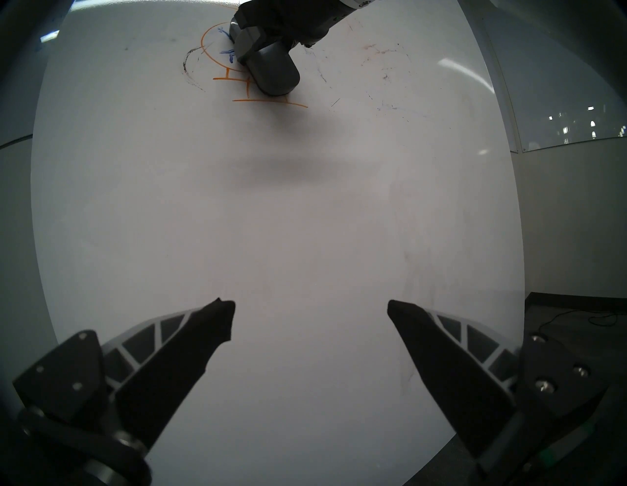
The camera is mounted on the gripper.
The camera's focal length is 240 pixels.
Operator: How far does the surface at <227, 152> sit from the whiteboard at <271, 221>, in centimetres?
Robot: 9.4 cm
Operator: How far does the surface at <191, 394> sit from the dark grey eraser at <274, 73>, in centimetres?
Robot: 37.5 cm
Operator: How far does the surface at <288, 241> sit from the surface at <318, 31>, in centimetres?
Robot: 23.7 cm
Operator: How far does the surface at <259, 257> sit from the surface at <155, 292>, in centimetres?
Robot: 11.5 cm
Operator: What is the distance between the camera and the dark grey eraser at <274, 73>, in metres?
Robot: 0.264 m
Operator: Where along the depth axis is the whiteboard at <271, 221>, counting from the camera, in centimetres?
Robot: 28.9 cm
